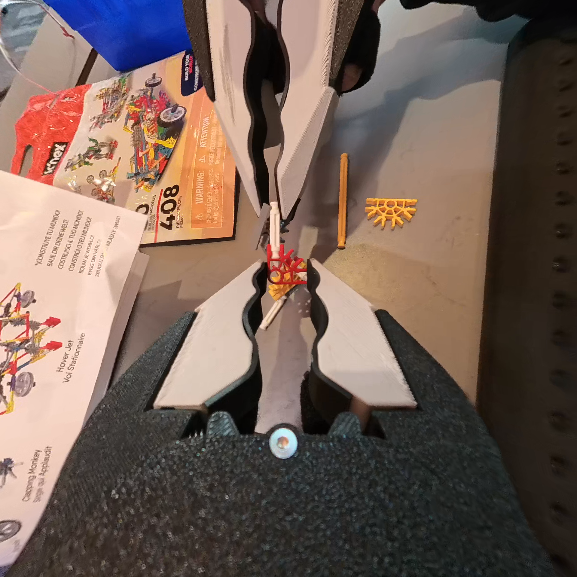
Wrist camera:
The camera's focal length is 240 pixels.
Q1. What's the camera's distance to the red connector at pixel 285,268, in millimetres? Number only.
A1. 143

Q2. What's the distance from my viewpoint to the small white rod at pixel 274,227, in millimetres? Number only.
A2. 142

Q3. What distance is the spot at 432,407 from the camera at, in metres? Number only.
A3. 0.062

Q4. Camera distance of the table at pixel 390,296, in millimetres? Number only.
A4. 183

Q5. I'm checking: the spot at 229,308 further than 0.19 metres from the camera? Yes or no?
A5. No

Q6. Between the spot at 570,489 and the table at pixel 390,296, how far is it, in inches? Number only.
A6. 5.1

